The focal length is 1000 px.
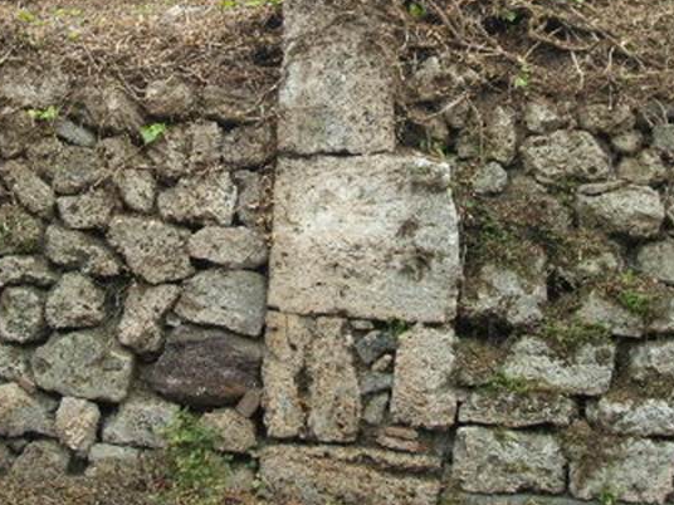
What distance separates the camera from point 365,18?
4.07 m

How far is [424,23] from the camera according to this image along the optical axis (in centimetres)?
422

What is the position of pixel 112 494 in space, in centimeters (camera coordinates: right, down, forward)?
(-88, 94, 391)

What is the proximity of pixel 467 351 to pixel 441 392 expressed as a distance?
0.20 meters

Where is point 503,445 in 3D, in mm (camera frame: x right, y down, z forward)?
(627, 729, 3933)

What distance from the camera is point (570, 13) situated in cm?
423

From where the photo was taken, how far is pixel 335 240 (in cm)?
395

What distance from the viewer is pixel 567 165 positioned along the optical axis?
4081 millimetres

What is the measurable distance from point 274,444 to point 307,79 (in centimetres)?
147

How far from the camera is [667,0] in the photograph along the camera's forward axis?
4.37 meters

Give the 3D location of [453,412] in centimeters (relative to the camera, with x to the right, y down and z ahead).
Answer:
(44, 61, 392)

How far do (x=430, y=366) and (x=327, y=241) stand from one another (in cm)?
62

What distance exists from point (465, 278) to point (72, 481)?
176 centimetres

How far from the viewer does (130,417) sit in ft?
13.2

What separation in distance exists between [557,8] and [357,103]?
0.99 meters

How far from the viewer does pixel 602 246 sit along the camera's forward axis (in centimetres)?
404

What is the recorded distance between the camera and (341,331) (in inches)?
155

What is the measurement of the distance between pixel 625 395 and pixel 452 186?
103cm
